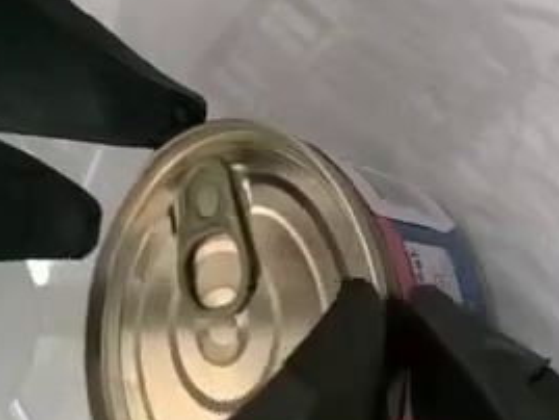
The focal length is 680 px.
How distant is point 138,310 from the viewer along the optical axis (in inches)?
5.48

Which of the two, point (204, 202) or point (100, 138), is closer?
point (204, 202)

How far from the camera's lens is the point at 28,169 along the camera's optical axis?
113mm

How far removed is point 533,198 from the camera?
0.133 meters

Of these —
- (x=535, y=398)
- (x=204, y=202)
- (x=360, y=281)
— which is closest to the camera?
(x=535, y=398)

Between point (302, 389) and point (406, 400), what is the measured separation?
38mm

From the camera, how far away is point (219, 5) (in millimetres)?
209

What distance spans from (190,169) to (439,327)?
6.5 cm

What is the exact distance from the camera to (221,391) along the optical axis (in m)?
0.124

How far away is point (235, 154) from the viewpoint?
0.419 feet

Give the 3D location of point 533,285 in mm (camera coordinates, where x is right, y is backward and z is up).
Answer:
(51, -131, -15)

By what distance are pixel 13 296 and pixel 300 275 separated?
20.9 centimetres

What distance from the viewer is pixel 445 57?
0.150 metres

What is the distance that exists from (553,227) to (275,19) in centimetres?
10.2

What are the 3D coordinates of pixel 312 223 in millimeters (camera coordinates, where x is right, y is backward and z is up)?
(6, -115, -2)

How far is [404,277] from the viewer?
0.355 feet

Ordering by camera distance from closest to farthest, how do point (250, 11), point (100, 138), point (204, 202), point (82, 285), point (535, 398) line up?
1. point (535, 398)
2. point (204, 202)
3. point (100, 138)
4. point (250, 11)
5. point (82, 285)

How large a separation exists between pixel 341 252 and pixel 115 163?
0.490 feet

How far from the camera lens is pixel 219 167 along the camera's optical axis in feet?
0.420

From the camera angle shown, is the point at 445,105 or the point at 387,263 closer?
the point at 387,263

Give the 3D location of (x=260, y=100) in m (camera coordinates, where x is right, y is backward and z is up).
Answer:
(-0.005, -0.192, 0.032)

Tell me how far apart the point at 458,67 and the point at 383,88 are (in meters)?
0.021
